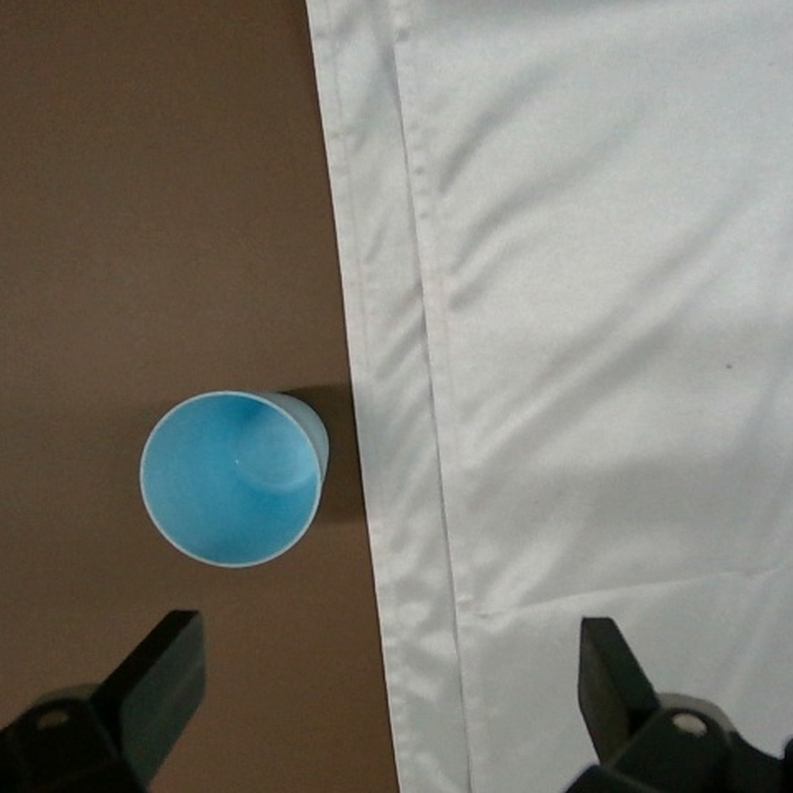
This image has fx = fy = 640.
For a grab at the centre of this view, which way would the grab be too far relative to the blue cup at column 235, row 461, right or left? Right.
To get closer to the blue cup at column 235, row 461, which way should the gripper slide sideways in the camera's view, left or right? Left.
Poking the cloth at column 646, row 232 so it moves away from the image's vertical centre line: left or right side? Left.
